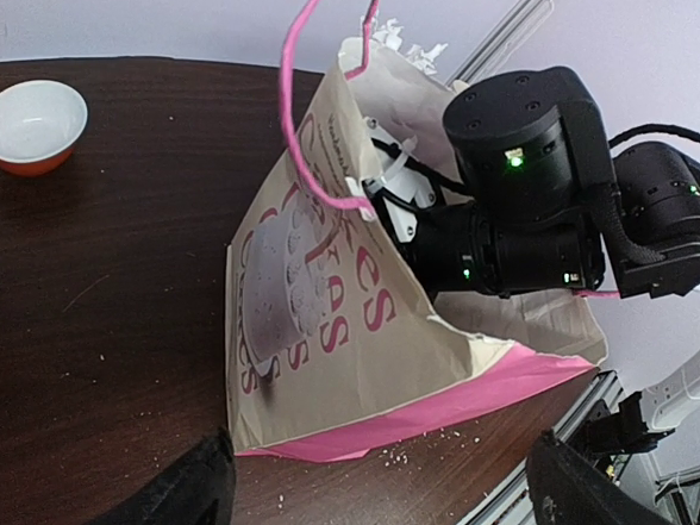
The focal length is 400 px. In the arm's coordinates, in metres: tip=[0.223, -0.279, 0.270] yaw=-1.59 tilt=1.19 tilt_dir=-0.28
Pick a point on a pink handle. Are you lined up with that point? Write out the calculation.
Pink handle: pixel (349, 202)
Where the gripper would land if lowered vertically: (210, 490)
Offset right in the picture ≈ -0.007 m (measured parallel to the ground, though from here the point appears right of the landing spot)
Offset up in the picture ≈ 0.104 m
Picture right, in the arm's axes = (cos(yaw), sin(yaw)) = (cos(-1.59), sin(-1.59)) = (-0.019, -1.000)
Picture up, in the arm's axes = (-sin(yaw), cos(yaw)) = (1.000, -0.019)
Move = offset right · picture right + offset up · picture up = -0.007 · (-0.019, -1.000) + 0.104 · (1.000, -0.019) = (0.104, 0.005) m
Goal = tip + move = (0.223, -0.279) + (0.104, 0.005) = (0.327, -0.274) m
Length of the move = √(0.104² + 0.005²) = 0.104 m
Lined up (within 0.02 m)? 0.104 ≥ 0.02, so no
